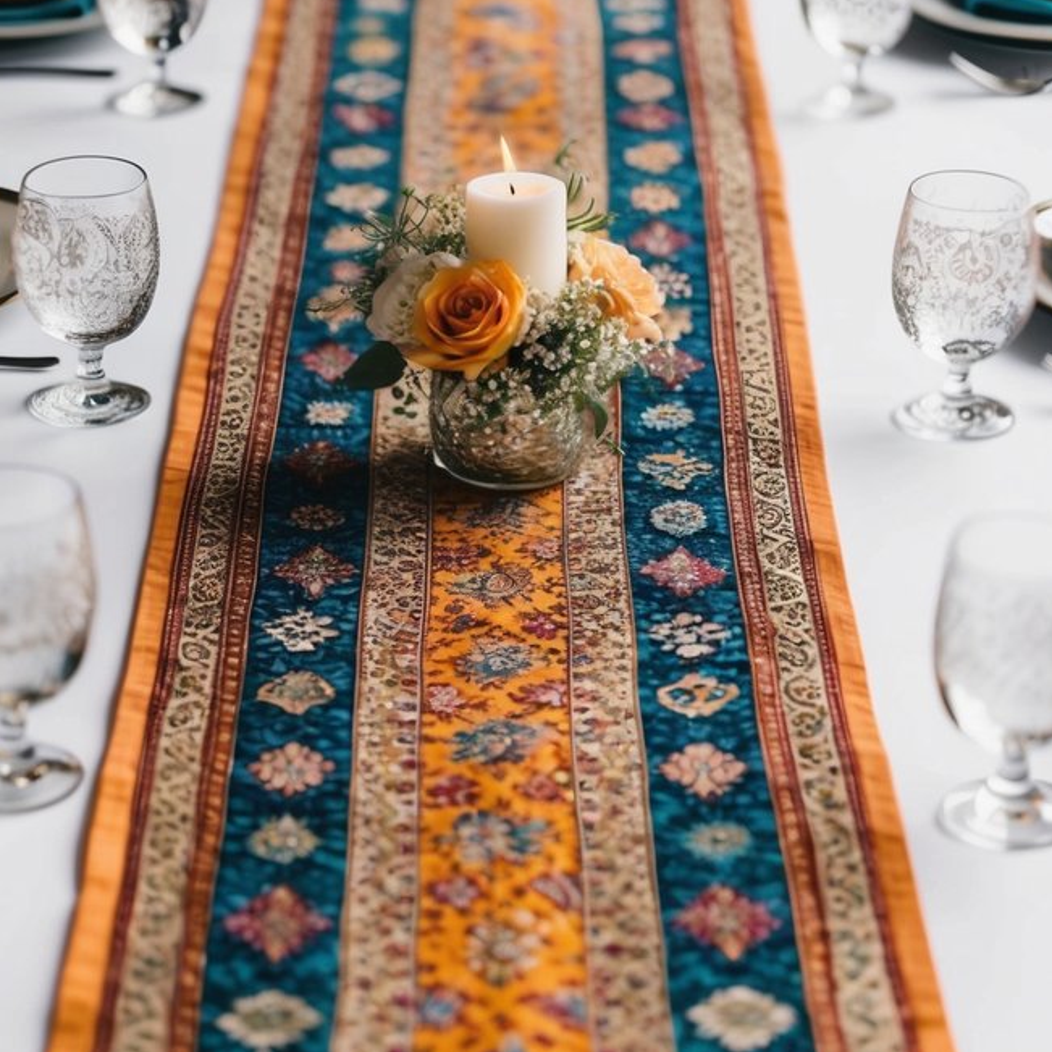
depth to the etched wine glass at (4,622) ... 1.7 m
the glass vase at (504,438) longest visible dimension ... 0.1 m
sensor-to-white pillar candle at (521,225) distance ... 2.0 m
